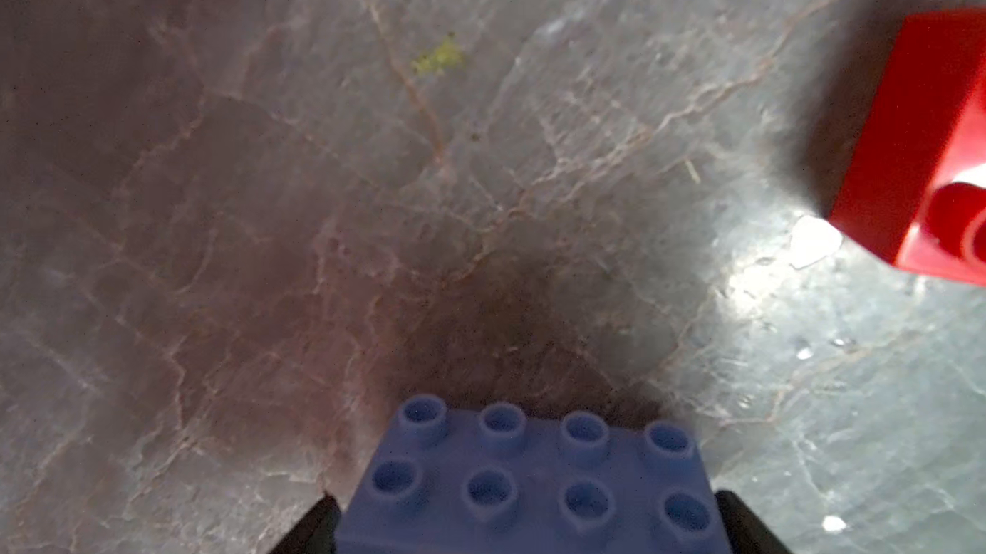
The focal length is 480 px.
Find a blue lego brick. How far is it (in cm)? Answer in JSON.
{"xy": [543, 532], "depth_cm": 7.8}
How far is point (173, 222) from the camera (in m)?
0.095
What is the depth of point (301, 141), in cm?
8.7
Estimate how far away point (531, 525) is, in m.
0.079
